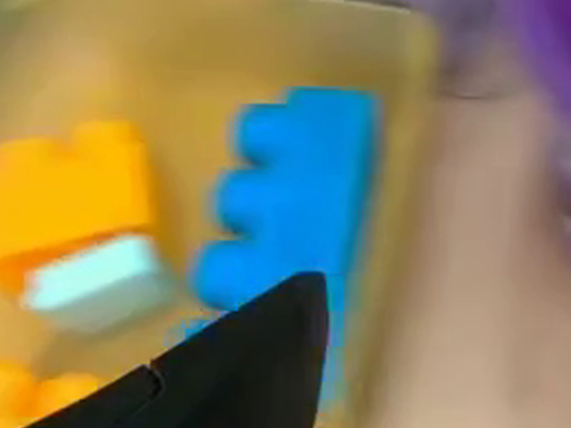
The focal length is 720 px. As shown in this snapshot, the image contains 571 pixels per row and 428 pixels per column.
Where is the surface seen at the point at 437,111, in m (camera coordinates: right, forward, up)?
(0.070, 0.323, 0.047)

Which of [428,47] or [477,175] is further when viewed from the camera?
[477,175]

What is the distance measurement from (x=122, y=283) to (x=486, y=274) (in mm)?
136

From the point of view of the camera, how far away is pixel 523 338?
0.27 metres

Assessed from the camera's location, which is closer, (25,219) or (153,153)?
(25,219)

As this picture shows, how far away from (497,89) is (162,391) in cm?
28.1

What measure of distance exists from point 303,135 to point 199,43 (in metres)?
0.07

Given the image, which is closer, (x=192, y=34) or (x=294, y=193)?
(x=294, y=193)

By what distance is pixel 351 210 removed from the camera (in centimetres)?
26.7

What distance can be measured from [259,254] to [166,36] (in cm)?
11.3

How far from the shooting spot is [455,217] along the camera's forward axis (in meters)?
0.30

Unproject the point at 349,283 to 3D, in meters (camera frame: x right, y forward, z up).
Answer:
(0.024, 0.264, -0.025)

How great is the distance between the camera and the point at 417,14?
26.4 cm

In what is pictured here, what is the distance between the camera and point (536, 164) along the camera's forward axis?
300 millimetres

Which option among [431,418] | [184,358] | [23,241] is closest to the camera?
[184,358]

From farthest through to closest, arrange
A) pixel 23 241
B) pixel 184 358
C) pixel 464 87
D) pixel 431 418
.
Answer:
pixel 464 87
pixel 23 241
pixel 431 418
pixel 184 358

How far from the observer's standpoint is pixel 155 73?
0.35m

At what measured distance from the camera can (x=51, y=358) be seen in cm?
29.5

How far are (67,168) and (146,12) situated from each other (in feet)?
0.24

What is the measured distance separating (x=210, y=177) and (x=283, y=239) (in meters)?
0.07

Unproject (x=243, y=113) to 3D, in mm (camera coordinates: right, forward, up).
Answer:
(-16, 302, 41)

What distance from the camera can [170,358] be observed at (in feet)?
0.27

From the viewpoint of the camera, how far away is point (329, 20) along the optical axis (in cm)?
28.0
